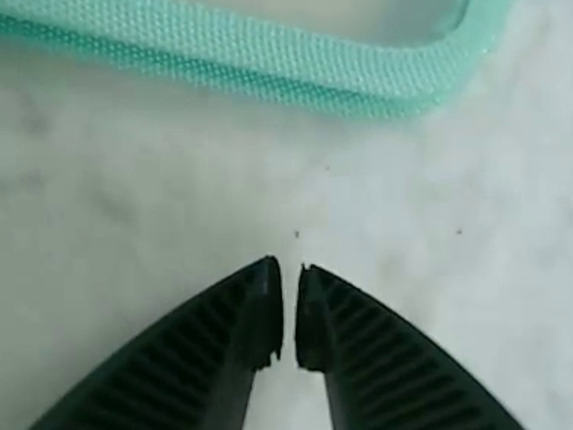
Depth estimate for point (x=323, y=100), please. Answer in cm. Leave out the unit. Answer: 13.8
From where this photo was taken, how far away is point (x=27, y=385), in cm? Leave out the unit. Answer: 13.3
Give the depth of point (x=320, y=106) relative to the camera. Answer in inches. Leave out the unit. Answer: 5.4
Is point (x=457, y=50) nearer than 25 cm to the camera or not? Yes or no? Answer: yes
